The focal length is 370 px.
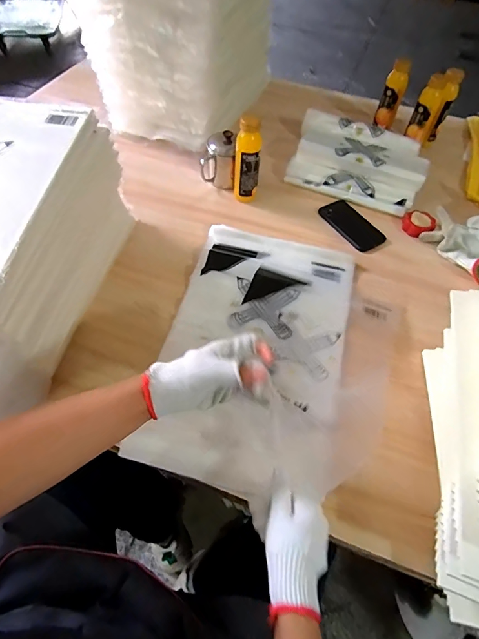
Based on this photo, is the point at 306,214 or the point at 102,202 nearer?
the point at 102,202

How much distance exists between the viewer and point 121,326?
2.090 ft

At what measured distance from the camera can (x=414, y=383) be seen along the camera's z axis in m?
0.598

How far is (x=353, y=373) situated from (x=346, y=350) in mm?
43

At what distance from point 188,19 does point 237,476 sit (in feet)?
2.656

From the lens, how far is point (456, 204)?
0.845m

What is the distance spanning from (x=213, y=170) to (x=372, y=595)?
4.153ft

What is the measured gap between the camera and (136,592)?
45.9 cm

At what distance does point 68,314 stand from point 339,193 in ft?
2.006

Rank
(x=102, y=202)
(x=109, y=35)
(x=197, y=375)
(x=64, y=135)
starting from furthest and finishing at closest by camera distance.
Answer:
(x=109, y=35)
(x=102, y=202)
(x=64, y=135)
(x=197, y=375)

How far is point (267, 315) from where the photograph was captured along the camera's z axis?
648mm

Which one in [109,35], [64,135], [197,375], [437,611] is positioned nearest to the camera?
[197,375]

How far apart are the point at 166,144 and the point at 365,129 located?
1.589ft

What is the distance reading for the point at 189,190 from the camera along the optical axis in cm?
85.8

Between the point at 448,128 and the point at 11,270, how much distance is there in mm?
1173

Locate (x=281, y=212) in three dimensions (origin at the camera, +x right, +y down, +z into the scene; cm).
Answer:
(9.2, -23.3, 81.8)

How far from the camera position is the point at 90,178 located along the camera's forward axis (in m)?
0.572

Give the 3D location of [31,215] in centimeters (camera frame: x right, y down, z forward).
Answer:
(-24.3, -12.2, 43.8)

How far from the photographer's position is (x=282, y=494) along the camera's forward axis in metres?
0.429

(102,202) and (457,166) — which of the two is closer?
(102,202)

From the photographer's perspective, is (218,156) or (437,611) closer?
(218,156)

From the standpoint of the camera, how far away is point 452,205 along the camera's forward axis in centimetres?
84.2

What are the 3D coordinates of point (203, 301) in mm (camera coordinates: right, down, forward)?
(-63, -32, 657)
